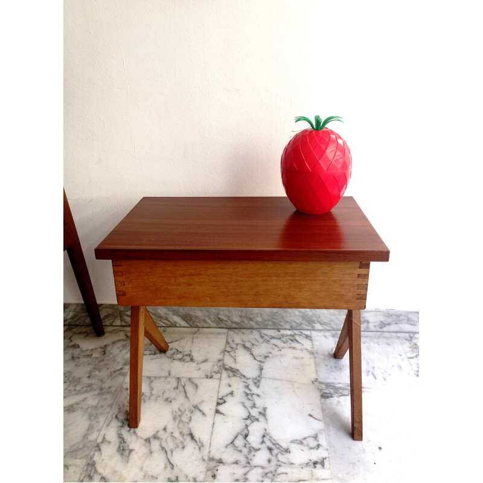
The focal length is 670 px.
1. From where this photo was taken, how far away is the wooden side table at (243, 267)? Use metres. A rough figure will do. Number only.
1.25
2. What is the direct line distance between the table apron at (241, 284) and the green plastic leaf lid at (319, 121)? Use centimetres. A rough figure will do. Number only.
36
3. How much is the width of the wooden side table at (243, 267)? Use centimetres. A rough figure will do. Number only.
55
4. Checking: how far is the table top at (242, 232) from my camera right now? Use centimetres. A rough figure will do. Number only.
130
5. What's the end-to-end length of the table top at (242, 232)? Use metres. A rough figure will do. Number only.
0.52
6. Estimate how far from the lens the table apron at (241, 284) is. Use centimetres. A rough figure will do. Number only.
126
